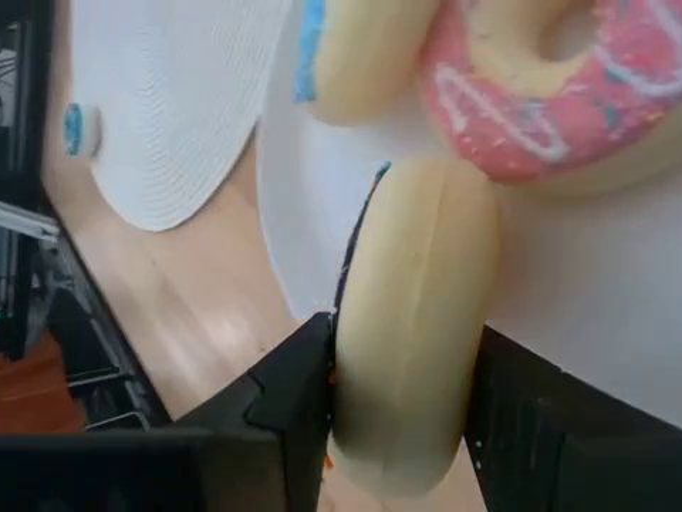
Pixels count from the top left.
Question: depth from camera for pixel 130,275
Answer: The scene depth at pixel 130,275 is 39.2 cm.

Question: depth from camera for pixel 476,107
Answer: The scene depth at pixel 476,107 is 11.6 cm.

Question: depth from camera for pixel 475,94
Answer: The scene depth at pixel 475,94 is 11.6 cm.

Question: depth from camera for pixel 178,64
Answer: The scene depth at pixel 178,64 is 30.8 cm.

